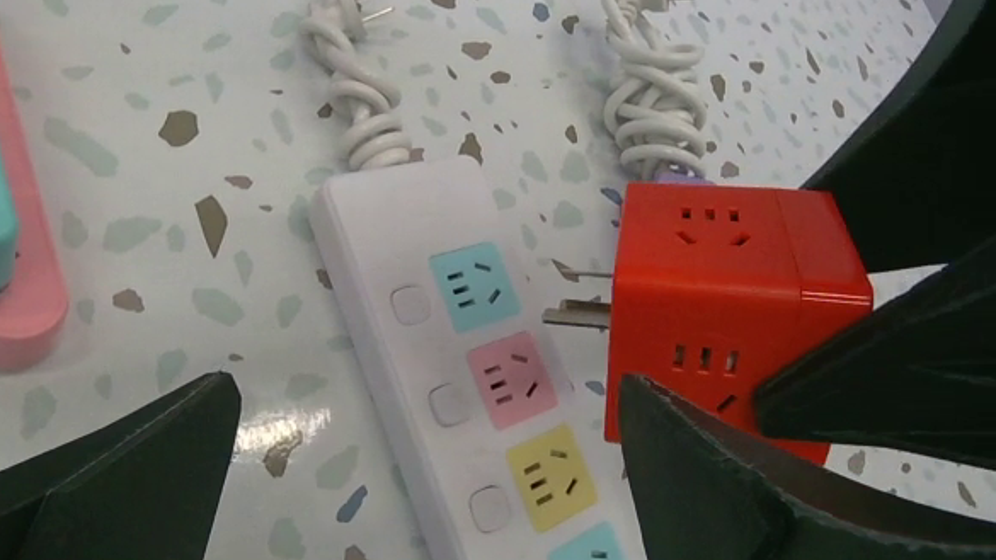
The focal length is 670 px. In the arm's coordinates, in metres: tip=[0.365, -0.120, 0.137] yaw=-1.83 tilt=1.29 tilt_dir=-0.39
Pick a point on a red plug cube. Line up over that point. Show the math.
Red plug cube: at (736, 280)
Where the gripper would land: (299, 465)
Error right in the image ≈ 0.064 m
Error up in the image ≈ 0.024 m
Image right, in the arm's axes = (cos(yaw), sin(yaw)) = (cos(-1.83), sin(-1.83)) = (-0.256, -0.967)
Image up, in the arm's axes = (-sin(yaw), cos(yaw)) = (0.967, -0.256)
Move = error right × image right + error up × image up = 0.064 × (-0.256, -0.967) + 0.024 × (0.967, -0.256) = (0.007, -0.068) m
Target = tip + move = (0.365, -0.120) + (0.007, -0.068) = (0.372, -0.188) m
Distance to move = √(0.007² + (-0.068)²) = 0.068 m
Lined up before moving (within 0.02 m)? 0.068 ≥ 0.02, so no
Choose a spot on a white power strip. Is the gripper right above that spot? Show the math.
White power strip: at (521, 497)
Where the gripper would land: (299, 465)
Error right in the image ≈ 0.081 m
Error up in the image ≈ -0.012 m
Image right, in the arm's axes = (cos(yaw), sin(yaw)) = (cos(-1.83), sin(-1.83)) = (-0.256, -0.967)
Image up, in the arm's axes = (-sin(yaw), cos(yaw)) = (0.967, -0.256)
Move = error right × image right + error up × image up = 0.081 × (-0.256, -0.967) + (-0.012) × (0.967, -0.256) = (-0.032, -0.075) m
Target = tip + move = (0.365, -0.120) + (-0.032, -0.075) = (0.333, -0.195) m
Distance to move = √((-0.032)² + (-0.075)²) = 0.082 m
Lined up (within 0.02 m)? 0.082 ≥ 0.02, so no
